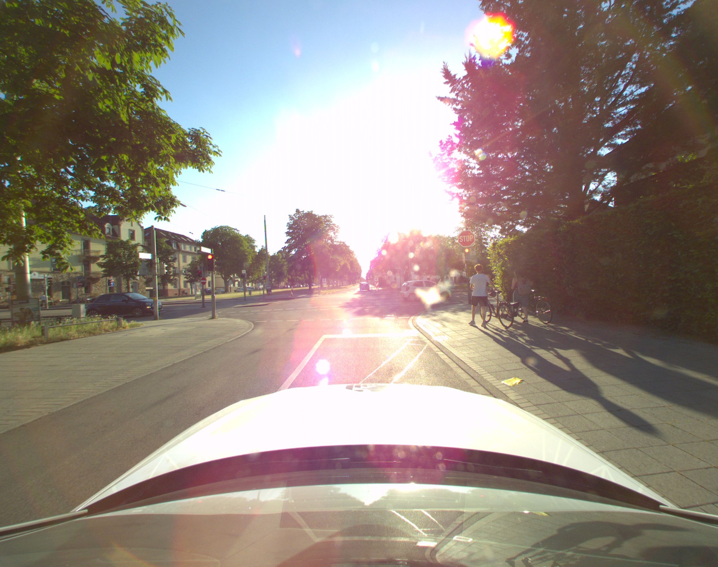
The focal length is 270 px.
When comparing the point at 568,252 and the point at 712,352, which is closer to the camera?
the point at 712,352

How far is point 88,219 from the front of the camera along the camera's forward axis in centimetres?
889

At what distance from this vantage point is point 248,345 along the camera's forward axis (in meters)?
6.72

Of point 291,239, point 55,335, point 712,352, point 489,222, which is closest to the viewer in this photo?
point 712,352

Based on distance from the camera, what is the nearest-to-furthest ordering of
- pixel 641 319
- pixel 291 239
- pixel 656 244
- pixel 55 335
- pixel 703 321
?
pixel 703 321 → pixel 656 244 → pixel 641 319 → pixel 55 335 → pixel 291 239

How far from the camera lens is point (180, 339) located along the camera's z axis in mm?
7389

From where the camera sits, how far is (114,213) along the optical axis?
1071 centimetres

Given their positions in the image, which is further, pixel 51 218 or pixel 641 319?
pixel 51 218

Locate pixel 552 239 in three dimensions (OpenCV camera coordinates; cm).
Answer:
(578, -127, 822)

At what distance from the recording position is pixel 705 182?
4.51 meters

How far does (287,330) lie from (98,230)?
7.13 m

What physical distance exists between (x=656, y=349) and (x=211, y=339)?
9.80 m

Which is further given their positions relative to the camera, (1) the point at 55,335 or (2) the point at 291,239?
(2) the point at 291,239

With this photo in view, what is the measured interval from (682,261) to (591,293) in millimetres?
2174

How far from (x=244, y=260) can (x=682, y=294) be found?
6704 cm

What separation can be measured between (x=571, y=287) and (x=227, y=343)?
9.70 meters

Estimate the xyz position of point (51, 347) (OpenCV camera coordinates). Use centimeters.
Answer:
(-760, 158, 654)

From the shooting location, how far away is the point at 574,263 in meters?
7.56

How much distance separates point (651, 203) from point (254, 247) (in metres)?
77.0

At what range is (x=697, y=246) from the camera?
4.81 metres

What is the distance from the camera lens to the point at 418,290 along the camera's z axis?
747 inches

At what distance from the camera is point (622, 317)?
651 centimetres

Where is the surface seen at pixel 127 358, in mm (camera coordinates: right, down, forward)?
(-4935, 1575, 5594)
